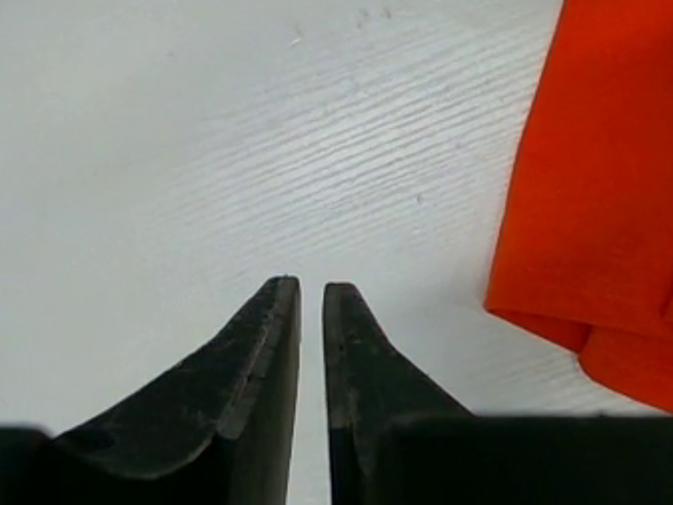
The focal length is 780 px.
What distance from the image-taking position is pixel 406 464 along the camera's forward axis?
1.54 inches

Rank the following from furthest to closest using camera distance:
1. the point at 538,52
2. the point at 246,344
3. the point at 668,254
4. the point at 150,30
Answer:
the point at 150,30
the point at 538,52
the point at 668,254
the point at 246,344

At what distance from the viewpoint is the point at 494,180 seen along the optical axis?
0.328 meters

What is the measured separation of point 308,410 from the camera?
34.5 centimetres

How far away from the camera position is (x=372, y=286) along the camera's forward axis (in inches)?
13.31

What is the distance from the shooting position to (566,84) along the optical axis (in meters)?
0.317

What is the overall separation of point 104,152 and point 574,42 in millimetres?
211

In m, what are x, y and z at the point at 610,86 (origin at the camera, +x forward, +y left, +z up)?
(0.313, -0.112, 0.068)

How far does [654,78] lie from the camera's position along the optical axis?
310mm

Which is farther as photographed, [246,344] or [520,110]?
[520,110]

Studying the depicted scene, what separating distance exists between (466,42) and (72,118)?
18.0cm

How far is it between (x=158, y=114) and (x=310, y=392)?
140mm

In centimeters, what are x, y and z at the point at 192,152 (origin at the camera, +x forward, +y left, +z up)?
(34.7, 6.4, 4.5)

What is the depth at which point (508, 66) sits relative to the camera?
0.324 m

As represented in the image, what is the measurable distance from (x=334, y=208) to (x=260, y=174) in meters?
0.036

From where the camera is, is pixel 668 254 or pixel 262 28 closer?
pixel 668 254

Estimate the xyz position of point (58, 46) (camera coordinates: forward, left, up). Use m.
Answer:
(0.353, 0.127, 0.095)

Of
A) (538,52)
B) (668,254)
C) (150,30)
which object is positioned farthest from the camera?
(150,30)

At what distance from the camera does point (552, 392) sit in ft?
1.081

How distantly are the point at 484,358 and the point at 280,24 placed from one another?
16.8 centimetres

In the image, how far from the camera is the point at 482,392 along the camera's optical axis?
334 mm

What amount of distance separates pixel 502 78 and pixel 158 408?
271 mm

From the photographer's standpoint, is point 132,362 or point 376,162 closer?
point 376,162
